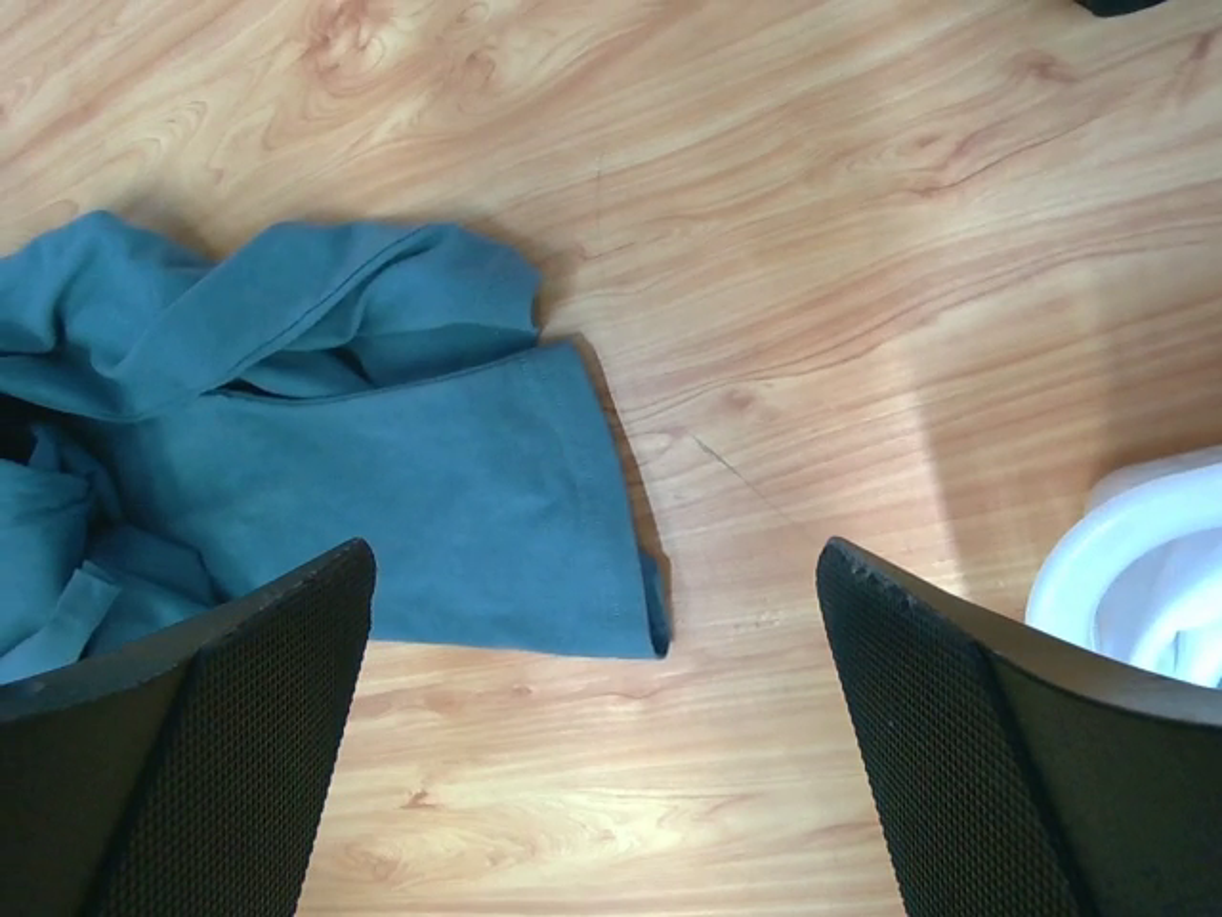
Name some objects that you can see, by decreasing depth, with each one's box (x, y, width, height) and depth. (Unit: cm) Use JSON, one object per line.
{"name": "teal cloth", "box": [0, 212, 670, 470], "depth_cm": 36.6}
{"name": "white plastic container", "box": [1025, 447, 197, 241], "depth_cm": 18.5}

